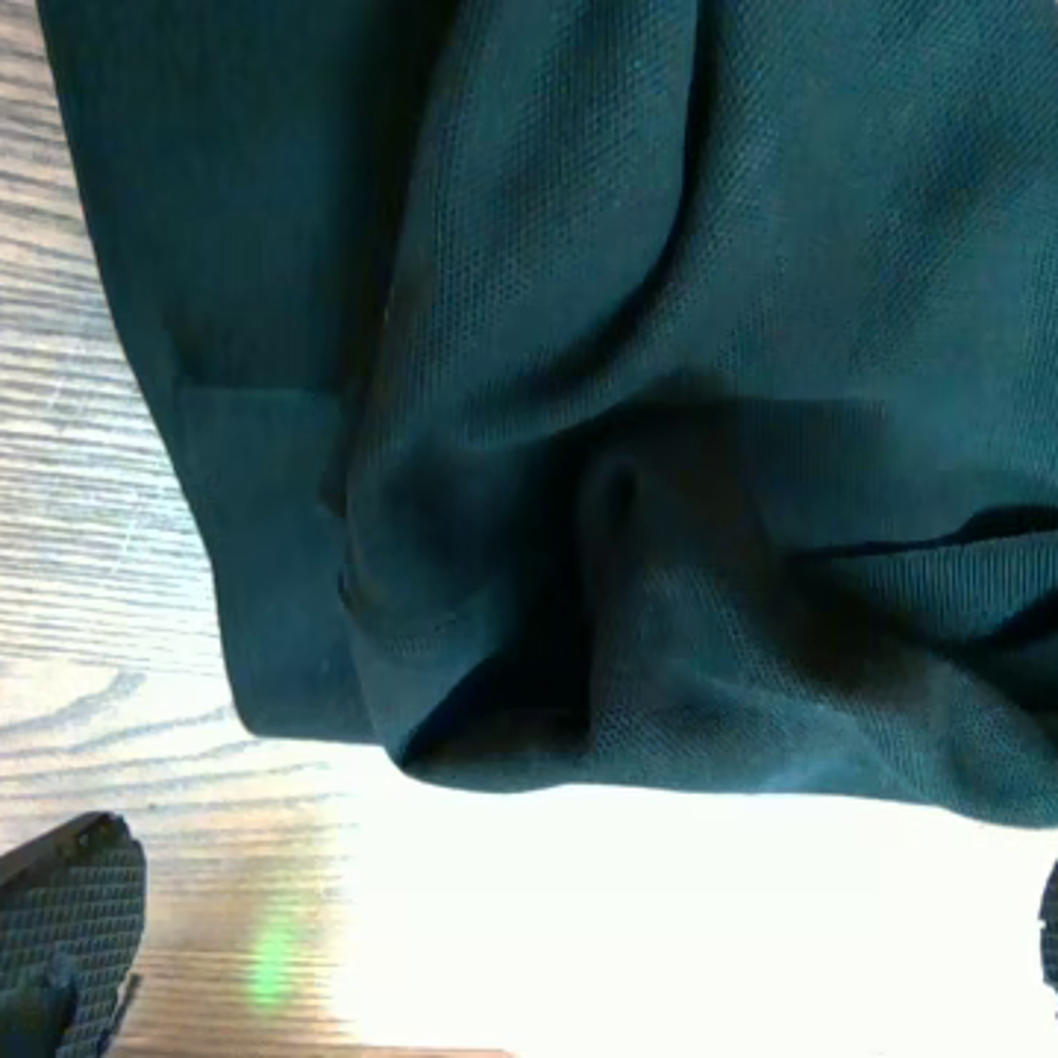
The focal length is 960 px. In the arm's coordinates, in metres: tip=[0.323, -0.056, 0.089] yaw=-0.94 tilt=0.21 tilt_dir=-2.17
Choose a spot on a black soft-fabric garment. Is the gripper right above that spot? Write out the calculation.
Black soft-fabric garment: pixel (815, 415)
Where the gripper would land: (558, 387)
Offset right in the image: about 0.038 m
Offset up in the image: about 0.010 m, ignoring height (the point only appears below the landing spot because of the viewpoint)
Image right, in the arm's axes = (cos(yaw), sin(yaw)) = (cos(-0.94), sin(-0.94)) = (0.590, -0.808)
Image up, in the arm's axes = (-sin(yaw), cos(yaw)) = (0.808, 0.590)
Move = offset right * image right + offset up * image up = 0.038 * (0.590, -0.808) + 0.010 * (0.808, 0.590) = (0.030, -0.025) m
Goal = tip + move = (0.323, -0.056) + (0.030, -0.025) = (0.353, -0.081) m
Distance to move = sqrt(0.030^2 + (-0.025)^2) = 0.039 m
Lined up (within 0.02 m)? 0.039 >= 0.02, so no
